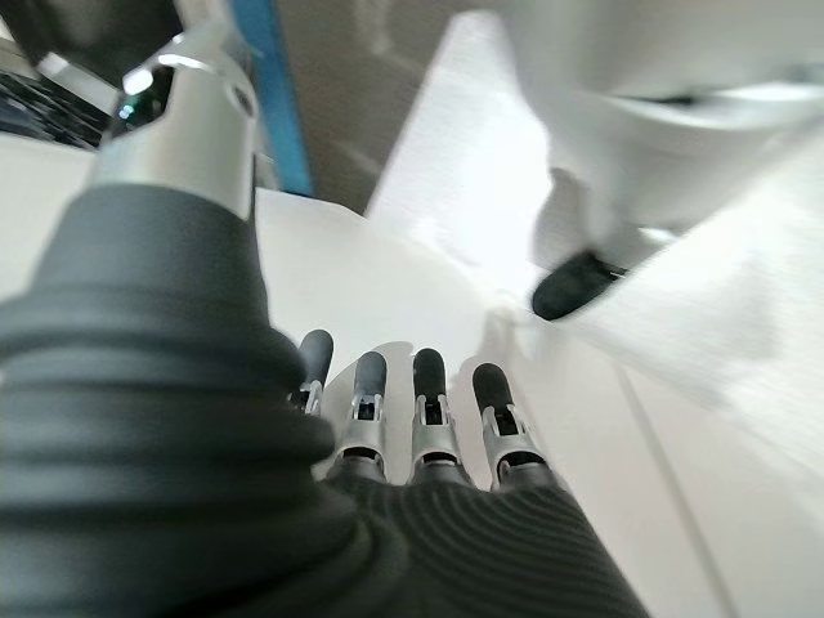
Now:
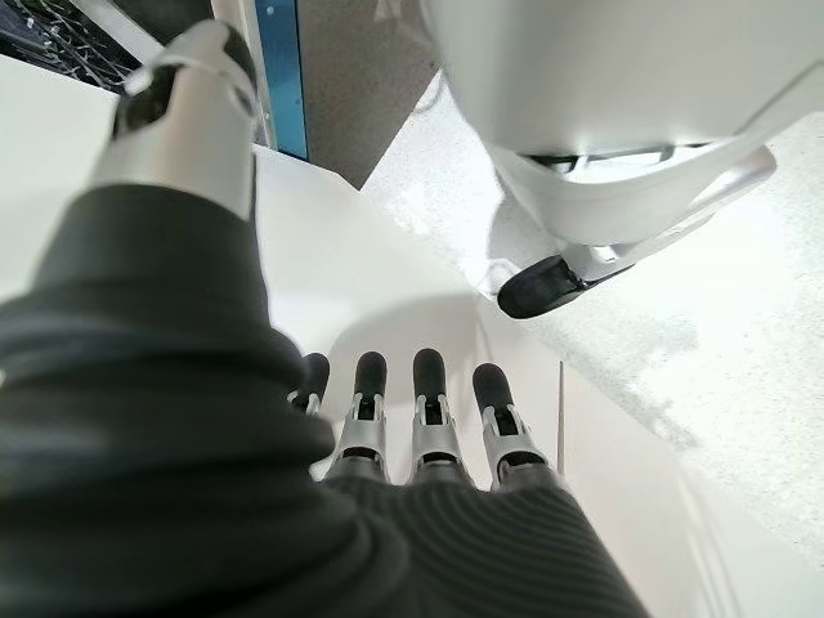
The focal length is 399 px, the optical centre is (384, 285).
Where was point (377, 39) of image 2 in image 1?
[362, 68]
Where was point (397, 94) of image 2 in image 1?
[390, 117]
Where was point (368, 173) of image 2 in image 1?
[374, 197]
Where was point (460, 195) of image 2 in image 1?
[471, 204]
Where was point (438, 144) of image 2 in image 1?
[440, 159]
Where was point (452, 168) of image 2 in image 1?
[458, 179]
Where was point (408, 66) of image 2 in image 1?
[397, 88]
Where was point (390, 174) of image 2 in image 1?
[396, 196]
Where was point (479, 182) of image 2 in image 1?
[489, 188]
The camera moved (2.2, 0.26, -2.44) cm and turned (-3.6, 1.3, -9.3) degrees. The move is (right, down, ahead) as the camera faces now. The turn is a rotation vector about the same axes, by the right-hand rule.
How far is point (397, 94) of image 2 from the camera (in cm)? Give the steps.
In image 1: (390, 117)
Lens distortion: small
Corrected for the turn = (390, 117) rotated by (3.6, -1.3, 9.3) degrees = (411, 89)
Disparity in x = 411 - 397 = 14 px
Pixels from centre = 411 - 384 = 27 px
Depth = (focal length * move right - pixels from centre * move ahead) / disparity = (399 * 2.2 - 27 * (-2.44)) / 14 = (877.8 - (-65.88)) / 14 = 943.68 / 14 = 67.4 cm
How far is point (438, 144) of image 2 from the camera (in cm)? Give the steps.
In image 1: (440, 159)
Lens distortion: small
Corrected for the turn = (440, 159) rotated by (3.6, -1.3, 9.3) degrees = (454, 142)
Disparity in x = 454 - 438 = 16 px
Pixels from centre = 454 - 384 = 70 px
Depth = (focal length * move right - pixels from centre * move ahead) / disparity = (399 * 2.2 - 70 * (-2.44)) / 16 = (877.8 - (-170.8)) / 16 = 1048.6 / 16 = 65.5 cm
